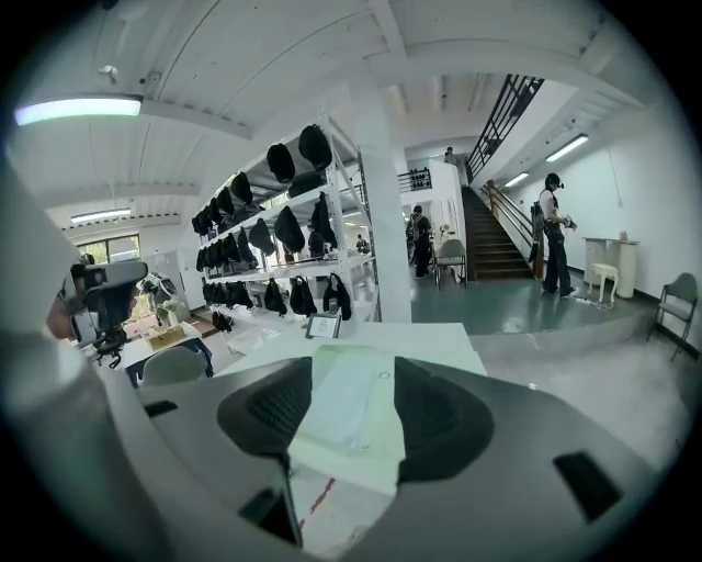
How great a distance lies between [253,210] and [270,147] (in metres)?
0.74

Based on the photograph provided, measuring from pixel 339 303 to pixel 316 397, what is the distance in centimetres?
50.1

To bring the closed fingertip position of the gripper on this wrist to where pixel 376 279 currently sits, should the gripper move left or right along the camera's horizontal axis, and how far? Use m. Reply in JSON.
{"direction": "right", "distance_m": 0.216}

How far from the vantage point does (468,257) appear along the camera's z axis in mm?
2430

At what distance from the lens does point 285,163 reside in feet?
2.64

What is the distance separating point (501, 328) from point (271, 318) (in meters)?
2.06

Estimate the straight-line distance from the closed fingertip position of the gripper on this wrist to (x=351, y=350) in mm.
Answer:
444

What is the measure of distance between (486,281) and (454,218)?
123.2 cm

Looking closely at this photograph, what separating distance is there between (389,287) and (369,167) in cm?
90.9

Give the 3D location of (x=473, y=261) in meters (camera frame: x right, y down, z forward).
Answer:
(2.085, -0.277, 2.421)

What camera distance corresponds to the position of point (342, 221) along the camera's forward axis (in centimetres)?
80.0

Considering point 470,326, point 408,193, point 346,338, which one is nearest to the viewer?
point 346,338

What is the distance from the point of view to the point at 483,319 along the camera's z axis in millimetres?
1418

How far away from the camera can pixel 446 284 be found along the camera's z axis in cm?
259.7

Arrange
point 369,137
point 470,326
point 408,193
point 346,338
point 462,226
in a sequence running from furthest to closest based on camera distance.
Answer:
point 408,193 → point 462,226 → point 470,326 → point 369,137 → point 346,338

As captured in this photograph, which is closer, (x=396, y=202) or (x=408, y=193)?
(x=396, y=202)

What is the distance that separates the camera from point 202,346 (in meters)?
1.01

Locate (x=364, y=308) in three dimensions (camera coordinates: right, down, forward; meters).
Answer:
(0.116, 0.246, 1.302)

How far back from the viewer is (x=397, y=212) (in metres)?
1.10

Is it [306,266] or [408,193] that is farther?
[408,193]

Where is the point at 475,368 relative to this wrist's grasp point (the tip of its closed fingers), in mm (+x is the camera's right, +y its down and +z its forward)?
(336, 184, 235)

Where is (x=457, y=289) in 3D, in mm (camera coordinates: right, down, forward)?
(1685, 173, 2319)

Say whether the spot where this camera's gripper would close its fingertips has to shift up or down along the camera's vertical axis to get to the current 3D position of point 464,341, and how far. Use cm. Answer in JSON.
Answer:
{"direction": "down", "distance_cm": 16.3}

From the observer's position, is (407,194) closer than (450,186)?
No

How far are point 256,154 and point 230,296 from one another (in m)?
1.84

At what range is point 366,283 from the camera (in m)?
3.65

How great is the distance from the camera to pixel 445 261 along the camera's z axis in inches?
99.62
